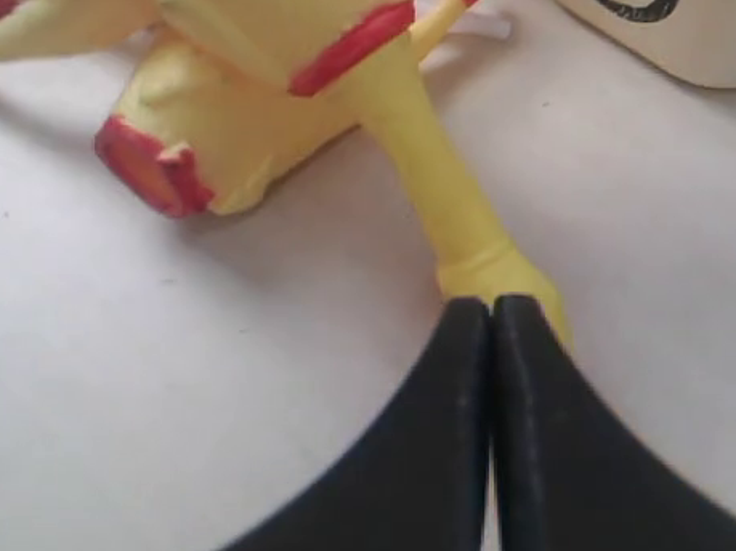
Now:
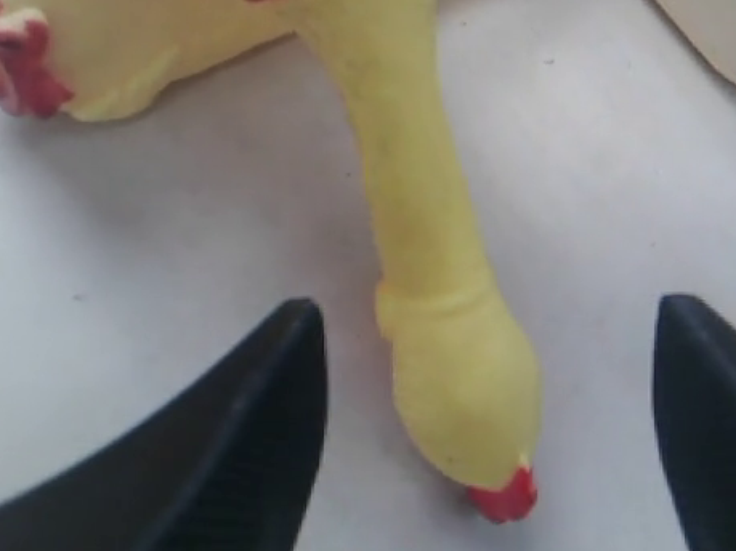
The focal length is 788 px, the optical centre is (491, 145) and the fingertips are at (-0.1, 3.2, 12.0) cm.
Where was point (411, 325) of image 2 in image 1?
[460, 280]
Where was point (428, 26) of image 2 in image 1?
[421, 84]
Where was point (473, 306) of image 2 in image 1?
[499, 257]
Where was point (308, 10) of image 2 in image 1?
[342, 92]
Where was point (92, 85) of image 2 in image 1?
[224, 187]
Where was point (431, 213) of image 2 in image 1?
[453, 202]
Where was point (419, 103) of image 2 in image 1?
[425, 131]
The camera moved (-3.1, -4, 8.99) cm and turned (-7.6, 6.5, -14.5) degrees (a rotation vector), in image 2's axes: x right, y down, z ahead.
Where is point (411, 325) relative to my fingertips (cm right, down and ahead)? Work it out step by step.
Match in image 1: (460, 280)
Lens distortion: small
With the camera's turn undone = (460, 280) rotated by (7.6, -6.5, 14.5) degrees = (352, 153)
Disparity in y = 153 - 325 = -172 px
Pixels from centre = 153 - 145 = 8 px
Depth = (focal length * move down - pixels from centre * move ahead) / disparity = (788 * (-4) - 8 * 8.99) / (-172) = (-3152 - 71.92) / (-172) = -3223.92 / (-172) = 18.7 cm
Right of the camera = (x - centre x) * depth / focal length = (411 - 491) * 18.7 / 788 = -1.9 cm
Down from the camera = (y - centre y) * depth / focal length = (325 - 145) * 18.7 / 788 = 4.3 cm
Offset = (right, down, depth) - fingertips = (-1.9, 4.3, 18.7) - (-0.1, 3.2, 12.0) = (-1.8, 1.1, 6.7) cm
Would closing now pinch that exact spot? no
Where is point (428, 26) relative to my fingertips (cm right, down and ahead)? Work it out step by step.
Match in image 1: (421, 84)
Lens distortion: small
With the camera's turn undone = (421, 84) rotated by (7.6, -6.5, 14.5) degrees = (360, -52)
Disparity in y = -52 - 26 = -78 px
Pixels from centre = -52 - 145 = -197 px
Depth = (focal length * move down - pixels from centre * move ahead) / disparity = (788 * (-4) - (-197) * 8.99) / (-78) = (-3152 - (-1771.03)) / (-78) = -1380.97 / (-78) = 17.7 cm
Right of the camera = (x - centre x) * depth / focal length = (428 - 491) * 17.7 / 788 = -1.4 cm
Down from the camera = (y - centre y) * depth / focal length = (26 - 145) * 17.7 / 788 = -2.7 cm
Offset = (right, down, depth) - fingertips = (-1.4, -2.7, 17.7) - (-0.1, 3.2, 12.0) = (-1.3, -5.9, 5.7) cm
Would closing now pinch that exact spot? no
